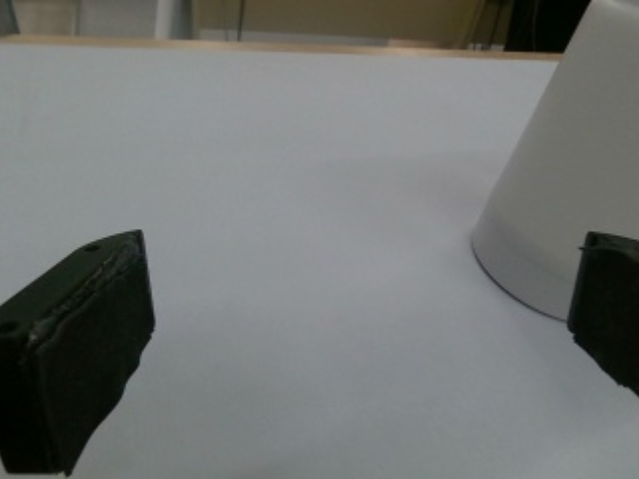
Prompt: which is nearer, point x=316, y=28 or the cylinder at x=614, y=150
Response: The cylinder at x=614, y=150.

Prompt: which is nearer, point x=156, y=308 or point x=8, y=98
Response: Point x=156, y=308.

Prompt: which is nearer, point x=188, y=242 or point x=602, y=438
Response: Point x=602, y=438.

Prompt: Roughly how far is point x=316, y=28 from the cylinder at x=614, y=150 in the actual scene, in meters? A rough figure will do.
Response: Approximately 1.62 metres.

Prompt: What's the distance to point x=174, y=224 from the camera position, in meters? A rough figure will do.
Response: Approximately 0.21 metres.

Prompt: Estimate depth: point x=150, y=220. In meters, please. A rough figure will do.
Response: Approximately 0.21 metres.

